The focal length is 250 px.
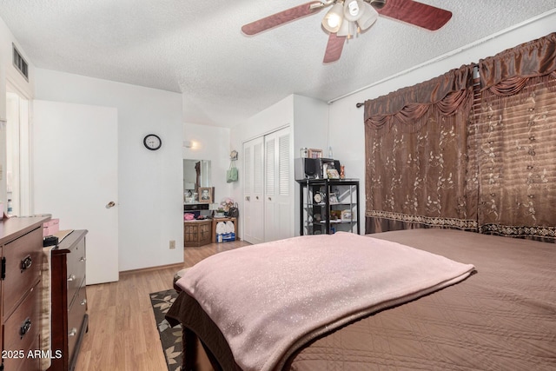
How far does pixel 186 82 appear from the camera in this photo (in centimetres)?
304

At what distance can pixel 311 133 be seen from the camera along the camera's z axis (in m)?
3.54

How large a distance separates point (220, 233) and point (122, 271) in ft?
6.04

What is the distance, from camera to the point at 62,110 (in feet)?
8.65

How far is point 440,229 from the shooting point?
2.15 m

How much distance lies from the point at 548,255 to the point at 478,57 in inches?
66.8

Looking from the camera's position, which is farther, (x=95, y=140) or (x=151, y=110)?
(x=151, y=110)

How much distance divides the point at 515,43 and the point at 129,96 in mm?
3887

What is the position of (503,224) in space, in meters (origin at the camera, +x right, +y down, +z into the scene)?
(1.73, 0.30, 1.93)

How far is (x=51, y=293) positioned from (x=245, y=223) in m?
3.54

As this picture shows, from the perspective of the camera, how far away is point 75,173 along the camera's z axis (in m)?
2.68

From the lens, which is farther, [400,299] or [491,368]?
[400,299]

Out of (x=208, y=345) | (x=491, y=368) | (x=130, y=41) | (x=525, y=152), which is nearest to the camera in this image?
(x=491, y=368)

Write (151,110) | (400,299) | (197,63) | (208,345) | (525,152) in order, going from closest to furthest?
(400,299), (208,345), (525,152), (197,63), (151,110)

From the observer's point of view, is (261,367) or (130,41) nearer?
(261,367)

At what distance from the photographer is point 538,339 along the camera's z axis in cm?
60

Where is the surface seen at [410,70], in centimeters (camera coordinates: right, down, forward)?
(140, -121, 267)

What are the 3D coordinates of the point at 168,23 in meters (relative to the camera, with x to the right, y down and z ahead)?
(-0.85, -1.26, 1.96)

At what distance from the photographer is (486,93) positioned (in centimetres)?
203

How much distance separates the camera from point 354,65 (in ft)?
8.61

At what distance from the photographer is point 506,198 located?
1.90 meters

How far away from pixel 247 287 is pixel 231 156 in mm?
4458

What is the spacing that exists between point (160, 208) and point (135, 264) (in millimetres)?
749
